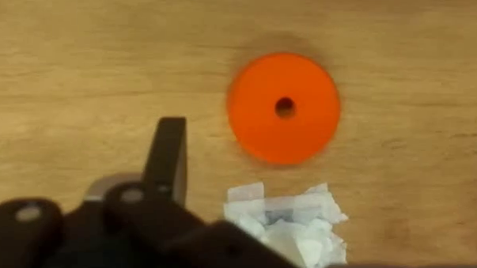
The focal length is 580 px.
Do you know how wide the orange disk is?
3.6 cm
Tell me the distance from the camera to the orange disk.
19.4 cm
